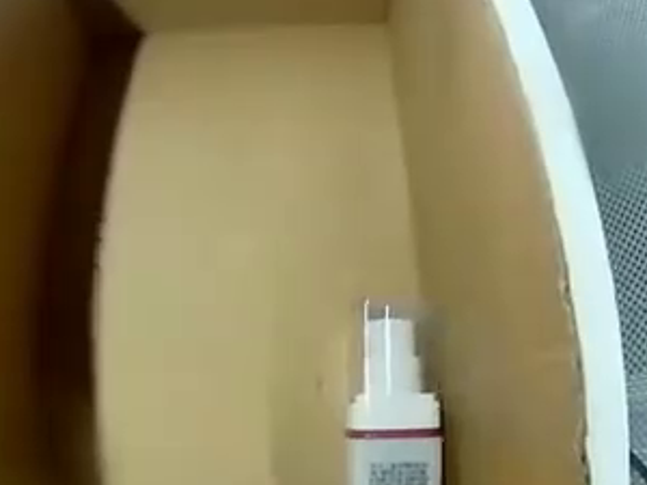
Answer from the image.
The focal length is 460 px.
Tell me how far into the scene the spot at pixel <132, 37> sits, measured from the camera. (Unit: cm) 20.0
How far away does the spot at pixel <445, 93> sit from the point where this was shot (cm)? 13.7
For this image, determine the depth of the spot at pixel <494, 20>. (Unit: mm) 98
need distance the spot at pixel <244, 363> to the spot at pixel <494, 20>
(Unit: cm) 13.1
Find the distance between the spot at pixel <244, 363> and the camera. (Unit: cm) 15.1
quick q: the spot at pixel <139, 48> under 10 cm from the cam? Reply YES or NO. NO
